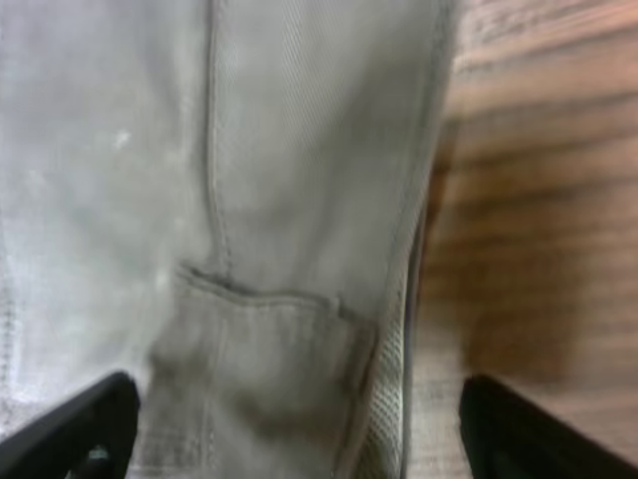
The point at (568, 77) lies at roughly 8.9 centimetres from the camera.
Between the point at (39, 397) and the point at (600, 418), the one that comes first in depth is the point at (600, 418).
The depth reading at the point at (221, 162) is 10.8 centimetres.
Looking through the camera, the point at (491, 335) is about 10.4 centimetres away.
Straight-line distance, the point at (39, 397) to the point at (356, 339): 11.0 centimetres.
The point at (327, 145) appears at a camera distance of 10.1 centimetres.
